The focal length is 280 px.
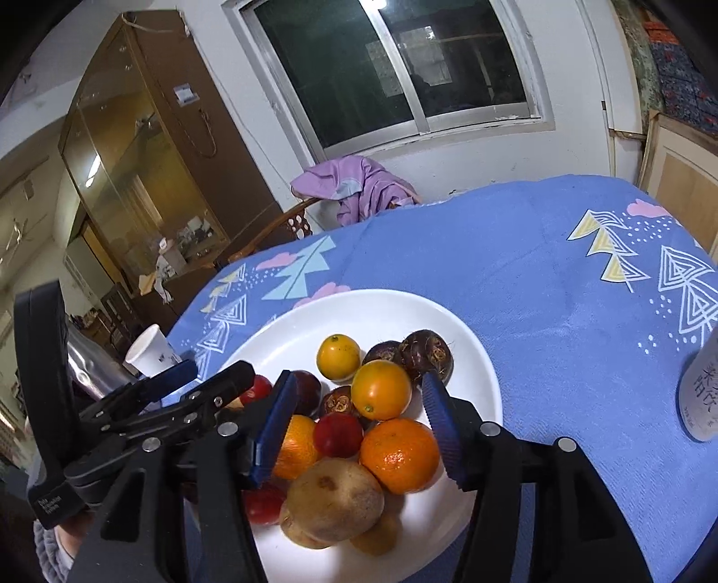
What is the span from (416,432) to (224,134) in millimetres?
1394

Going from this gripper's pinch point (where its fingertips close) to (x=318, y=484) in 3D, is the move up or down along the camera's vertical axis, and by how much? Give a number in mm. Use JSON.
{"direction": "down", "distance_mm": 43}

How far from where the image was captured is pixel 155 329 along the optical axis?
0.316m

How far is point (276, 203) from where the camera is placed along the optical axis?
1.341 meters

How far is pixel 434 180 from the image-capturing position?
3.615 ft

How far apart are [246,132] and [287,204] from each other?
1.514ft

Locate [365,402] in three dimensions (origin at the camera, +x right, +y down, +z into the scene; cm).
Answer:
(0.3, 5.5, 15.1)

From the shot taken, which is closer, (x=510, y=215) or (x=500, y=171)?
(x=510, y=215)

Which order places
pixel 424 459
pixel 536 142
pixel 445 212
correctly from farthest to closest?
pixel 536 142, pixel 445 212, pixel 424 459

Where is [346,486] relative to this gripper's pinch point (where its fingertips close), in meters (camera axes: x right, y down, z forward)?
(-0.007, 0.043, -0.026)

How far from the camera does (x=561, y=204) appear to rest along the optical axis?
288 millimetres

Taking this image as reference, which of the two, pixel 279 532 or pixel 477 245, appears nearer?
pixel 279 532

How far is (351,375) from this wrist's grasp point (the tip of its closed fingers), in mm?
85

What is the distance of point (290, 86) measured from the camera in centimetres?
101.5

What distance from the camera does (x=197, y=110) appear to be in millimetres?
828

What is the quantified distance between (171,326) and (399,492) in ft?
5.678

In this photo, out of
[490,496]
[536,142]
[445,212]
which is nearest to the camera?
[490,496]

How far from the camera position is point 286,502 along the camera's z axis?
106mm

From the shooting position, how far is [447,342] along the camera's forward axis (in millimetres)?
195

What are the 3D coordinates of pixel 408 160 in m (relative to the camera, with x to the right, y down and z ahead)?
(0.205, -0.630, 1.068)

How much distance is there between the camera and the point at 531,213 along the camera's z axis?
0.983 feet

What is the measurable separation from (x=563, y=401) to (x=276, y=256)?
491mm

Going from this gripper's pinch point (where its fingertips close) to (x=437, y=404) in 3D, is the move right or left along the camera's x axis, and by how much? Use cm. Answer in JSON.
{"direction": "right", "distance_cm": 2.8}

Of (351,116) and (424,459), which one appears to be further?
(351,116)

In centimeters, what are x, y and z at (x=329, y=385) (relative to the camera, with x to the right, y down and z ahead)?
(-2.7, 6.8, 23.0)

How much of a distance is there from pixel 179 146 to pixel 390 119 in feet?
3.088

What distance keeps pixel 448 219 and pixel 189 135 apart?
1.110 m
